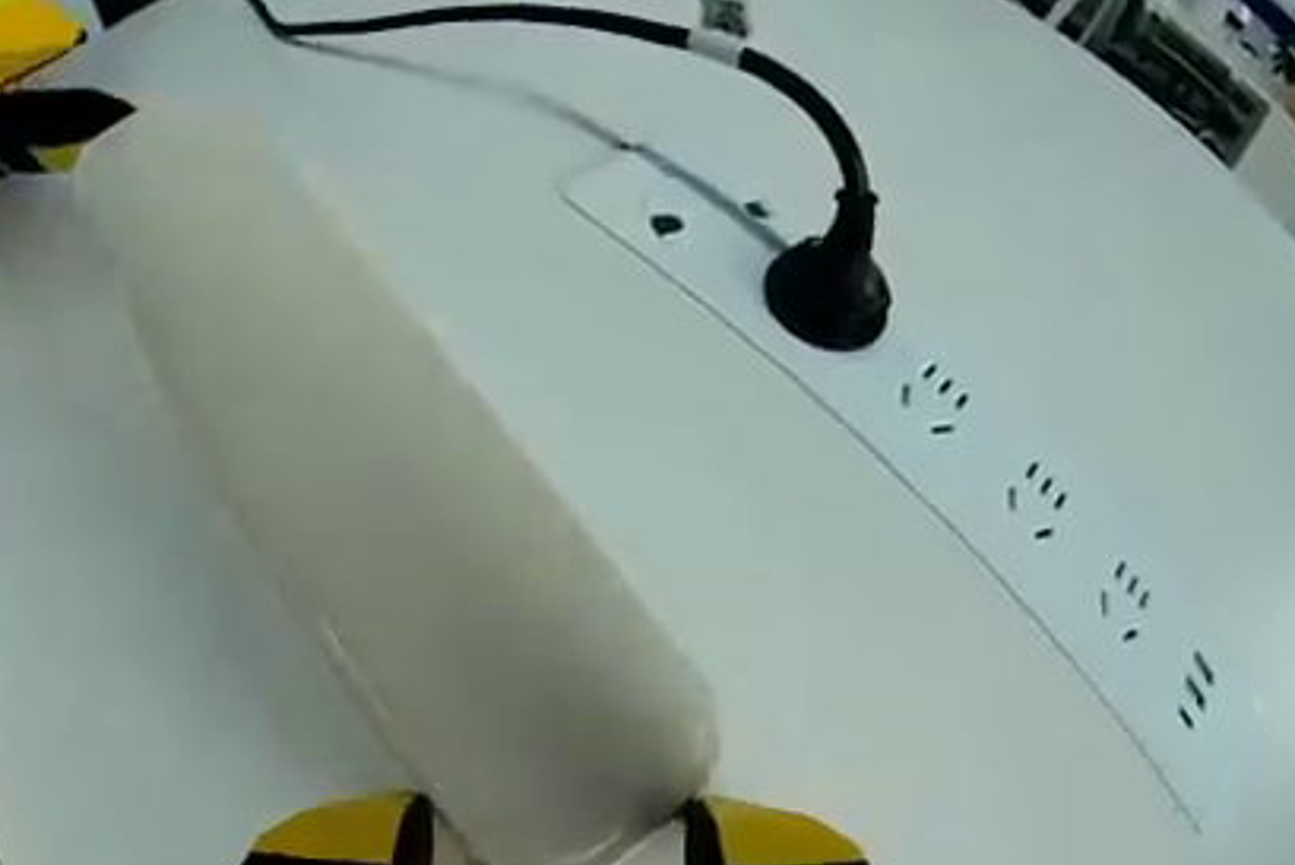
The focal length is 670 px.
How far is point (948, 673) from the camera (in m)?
0.13
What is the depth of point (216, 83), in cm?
25.0
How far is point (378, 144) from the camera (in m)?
0.21
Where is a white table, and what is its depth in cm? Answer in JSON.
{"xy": [1043, 793], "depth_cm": 11.7}
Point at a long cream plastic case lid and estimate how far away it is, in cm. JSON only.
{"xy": [387, 486], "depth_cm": 14.6}
